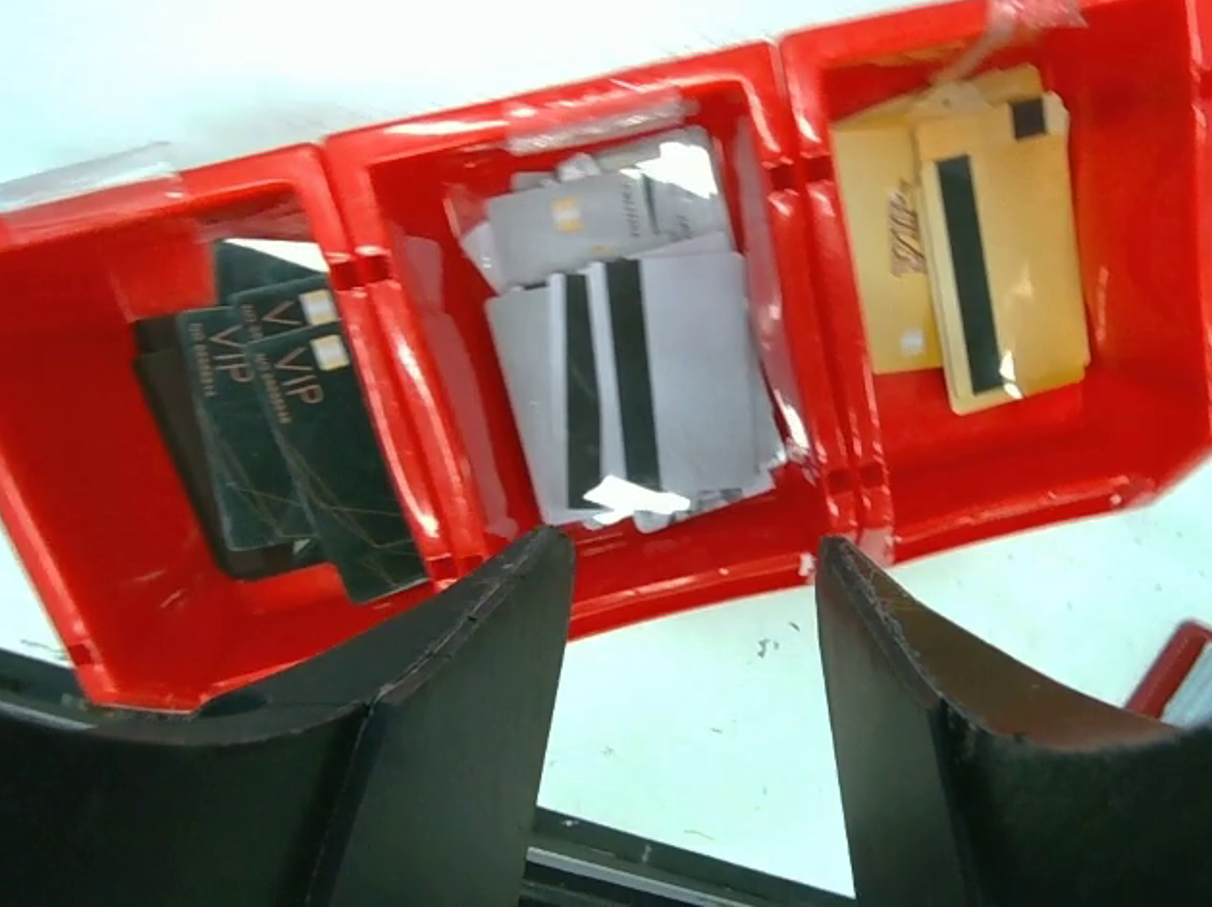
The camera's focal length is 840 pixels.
> Vertically in the frame, which direction is the tan-gold credit card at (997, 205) from the red tray at (918, 482): down or up?
up
> Horizontally speaking, does the red tray at (918, 482) need to move left or right to be in the middle of the image?
left
> if the fingers only open to 10 centimetres, is the tan-gold credit card narrow enough for them?
Yes
